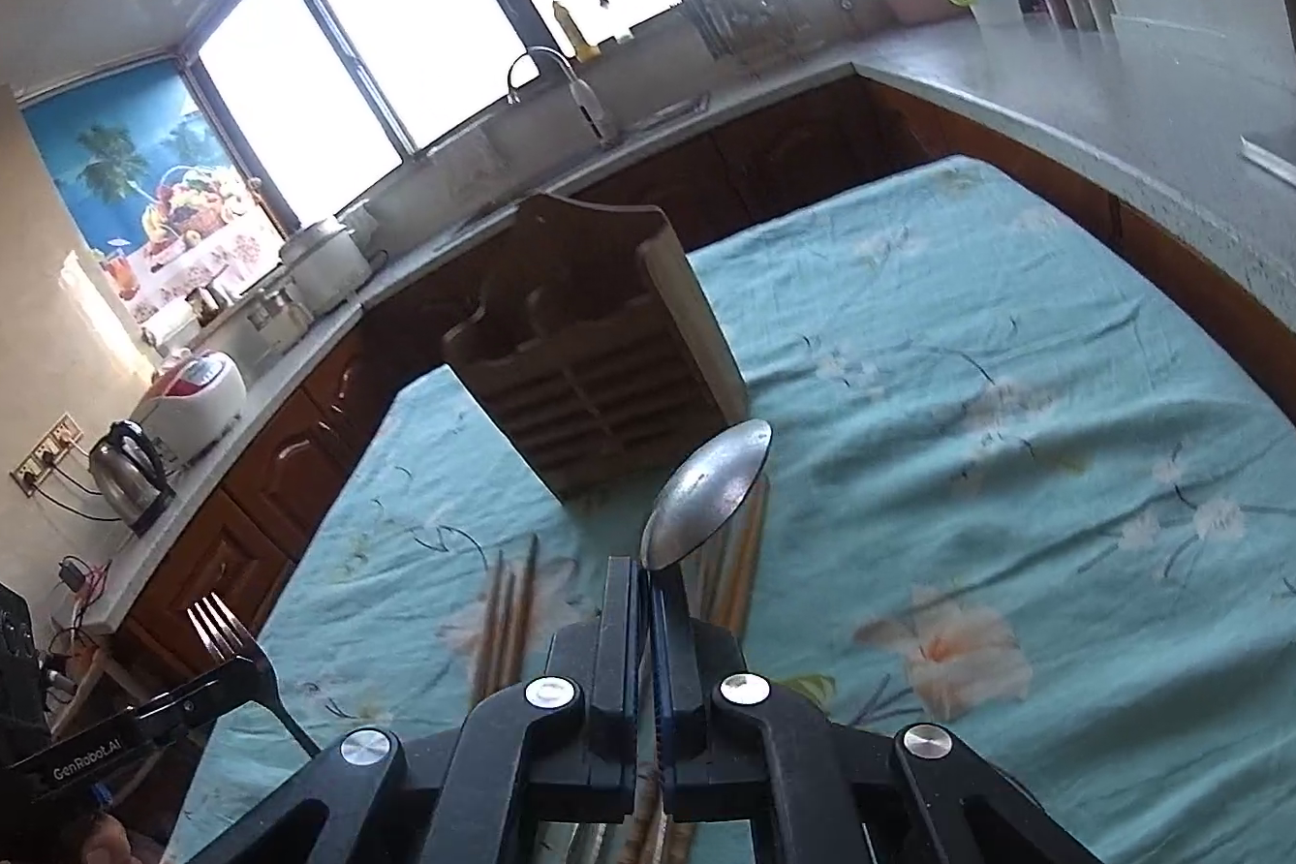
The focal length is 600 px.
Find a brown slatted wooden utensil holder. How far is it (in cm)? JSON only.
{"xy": [593, 351], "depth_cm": 32.9}
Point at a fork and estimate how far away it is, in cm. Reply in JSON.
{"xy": [222, 634], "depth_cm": 20.9}
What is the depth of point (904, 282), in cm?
40.8
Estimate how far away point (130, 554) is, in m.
0.873
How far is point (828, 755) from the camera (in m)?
0.063
